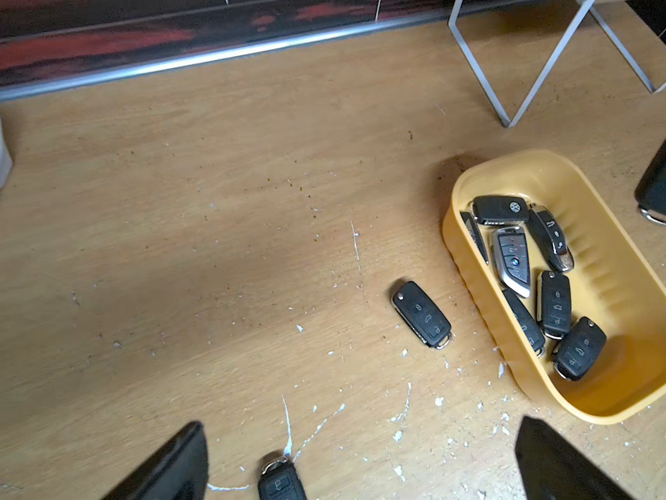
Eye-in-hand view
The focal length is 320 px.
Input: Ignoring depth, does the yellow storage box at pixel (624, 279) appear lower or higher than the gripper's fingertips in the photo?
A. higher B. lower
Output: A. higher
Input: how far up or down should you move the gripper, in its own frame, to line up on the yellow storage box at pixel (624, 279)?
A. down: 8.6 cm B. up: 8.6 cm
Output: A. down: 8.6 cm
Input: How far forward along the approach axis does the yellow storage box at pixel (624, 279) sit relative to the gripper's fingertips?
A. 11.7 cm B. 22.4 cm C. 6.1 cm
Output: B. 22.4 cm
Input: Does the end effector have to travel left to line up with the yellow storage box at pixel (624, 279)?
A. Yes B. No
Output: B. No
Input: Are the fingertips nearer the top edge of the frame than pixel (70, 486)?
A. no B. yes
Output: B. yes
